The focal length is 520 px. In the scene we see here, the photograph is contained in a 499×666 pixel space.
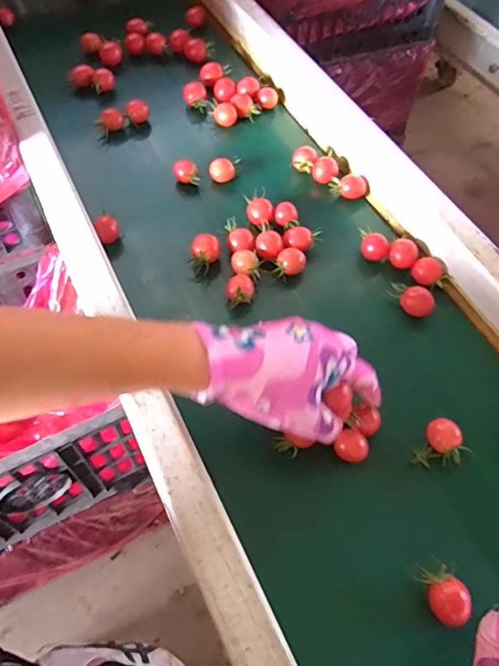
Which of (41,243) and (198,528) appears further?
(41,243)

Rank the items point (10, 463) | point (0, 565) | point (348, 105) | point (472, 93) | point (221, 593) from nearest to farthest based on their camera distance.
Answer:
point (221, 593) → point (10, 463) → point (348, 105) → point (0, 565) → point (472, 93)

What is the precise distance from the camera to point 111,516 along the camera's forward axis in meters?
0.721

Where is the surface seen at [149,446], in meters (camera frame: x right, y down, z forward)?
(-0.071, 0.081, 0.368)

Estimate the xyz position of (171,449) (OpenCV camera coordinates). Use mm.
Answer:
(-56, 83, 369)

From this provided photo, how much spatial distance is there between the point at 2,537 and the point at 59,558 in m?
0.119

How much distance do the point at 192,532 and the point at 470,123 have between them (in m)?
1.727

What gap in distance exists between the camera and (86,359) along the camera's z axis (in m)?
0.313

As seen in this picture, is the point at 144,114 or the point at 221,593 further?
the point at 144,114

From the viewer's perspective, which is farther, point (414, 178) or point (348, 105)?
point (348, 105)

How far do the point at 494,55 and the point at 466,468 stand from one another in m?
1.064

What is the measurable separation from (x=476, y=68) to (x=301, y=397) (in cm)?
115.4

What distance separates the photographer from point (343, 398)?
0.381 meters

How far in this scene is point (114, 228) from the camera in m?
0.536

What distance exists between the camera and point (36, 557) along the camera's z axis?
0.700 meters

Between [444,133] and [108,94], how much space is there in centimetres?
134.3

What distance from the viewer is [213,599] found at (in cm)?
31.7

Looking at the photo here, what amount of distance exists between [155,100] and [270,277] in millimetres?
334

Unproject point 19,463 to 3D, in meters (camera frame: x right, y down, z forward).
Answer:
(-0.226, 0.129, 0.507)

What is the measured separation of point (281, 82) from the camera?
2.284 ft

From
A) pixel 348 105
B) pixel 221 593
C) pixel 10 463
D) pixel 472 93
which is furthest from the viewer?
pixel 472 93

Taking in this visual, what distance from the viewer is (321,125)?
0.651 m

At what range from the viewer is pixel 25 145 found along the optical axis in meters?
0.557
